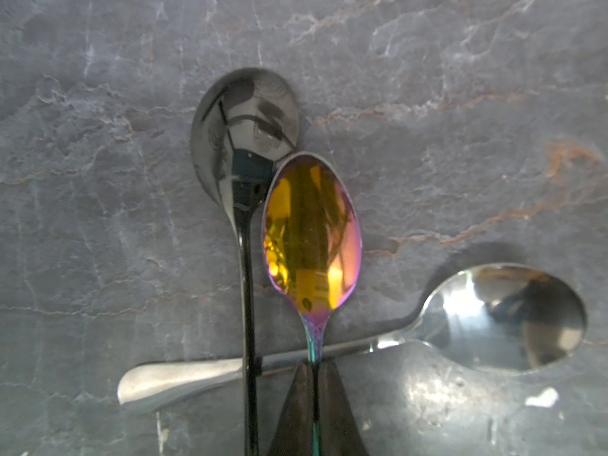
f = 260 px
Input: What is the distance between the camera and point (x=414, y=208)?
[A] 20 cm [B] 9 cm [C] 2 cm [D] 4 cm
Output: [B]
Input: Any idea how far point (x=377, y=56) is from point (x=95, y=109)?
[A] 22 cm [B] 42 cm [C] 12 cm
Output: [C]
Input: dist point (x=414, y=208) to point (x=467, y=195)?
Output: 2 cm
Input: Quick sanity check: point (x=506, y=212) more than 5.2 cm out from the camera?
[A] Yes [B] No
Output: [A]
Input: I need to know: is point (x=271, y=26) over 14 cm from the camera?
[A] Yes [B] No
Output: [B]
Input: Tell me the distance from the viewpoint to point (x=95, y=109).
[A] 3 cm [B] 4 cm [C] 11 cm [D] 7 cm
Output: [C]
